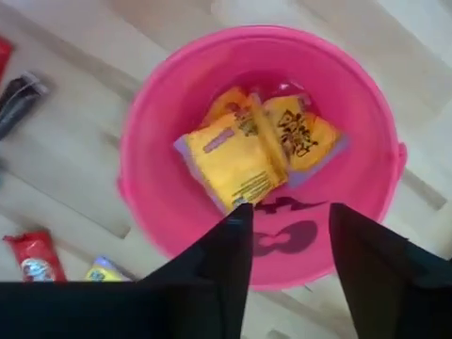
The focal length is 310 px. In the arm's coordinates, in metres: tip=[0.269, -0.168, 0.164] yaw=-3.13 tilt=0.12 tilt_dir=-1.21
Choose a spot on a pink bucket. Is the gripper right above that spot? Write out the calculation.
Pink bucket: pixel (257, 152)
Where the gripper would land: (291, 152)
Offset right in the picture ≈ -0.024 m
Offset up in the picture ≈ 0.003 m
Picture right, in the arm's axes = (cos(yaw), sin(yaw)) = (cos(-3.13), sin(-3.13)) = (-1.000, -0.012)
Picture up, in the arm's axes = (-sin(yaw), cos(yaw)) = (0.012, -1.000)
Move = offset right × picture right + offset up × picture up = -0.024 × (-1.000, -0.012) + 0.003 × (0.012, -1.000) = (0.024, -0.003) m
Goal = tip + move = (0.269, -0.168) + (0.024, -0.003) = (0.293, -0.171) m
Distance to move = √(0.024² + (-0.003)²) = 0.024 m
Lined up (within 0.02 m)? 0.024 ≥ 0.02, so no
